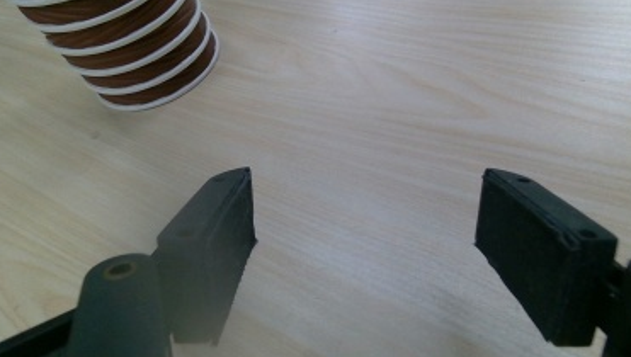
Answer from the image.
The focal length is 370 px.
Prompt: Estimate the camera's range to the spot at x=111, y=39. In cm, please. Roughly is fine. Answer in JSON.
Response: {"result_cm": 19}

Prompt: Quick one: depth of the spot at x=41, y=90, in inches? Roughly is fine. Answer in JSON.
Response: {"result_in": 10}

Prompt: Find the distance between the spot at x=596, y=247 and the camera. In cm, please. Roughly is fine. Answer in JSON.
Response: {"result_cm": 6}

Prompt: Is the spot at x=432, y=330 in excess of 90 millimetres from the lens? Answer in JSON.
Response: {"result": true}

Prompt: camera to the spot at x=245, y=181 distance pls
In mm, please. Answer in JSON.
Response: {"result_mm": 99}

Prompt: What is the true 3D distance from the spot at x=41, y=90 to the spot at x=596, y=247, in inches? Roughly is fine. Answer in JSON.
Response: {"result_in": 13}

